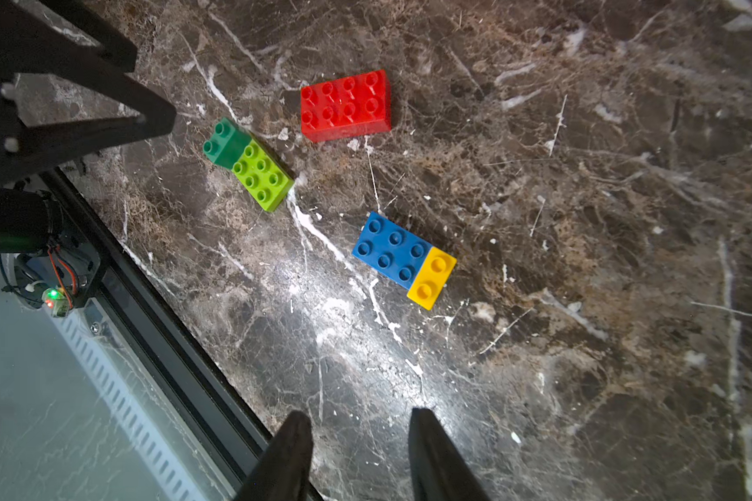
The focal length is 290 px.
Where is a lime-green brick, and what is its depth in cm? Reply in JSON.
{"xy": [258, 172], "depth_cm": 23.4}
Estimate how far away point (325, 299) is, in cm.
23.2
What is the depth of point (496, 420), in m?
0.194
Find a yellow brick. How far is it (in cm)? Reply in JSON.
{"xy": [438, 264], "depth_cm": 16.6}
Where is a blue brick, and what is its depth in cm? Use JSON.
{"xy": [392, 250], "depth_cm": 19.5}
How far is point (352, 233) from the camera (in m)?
0.224
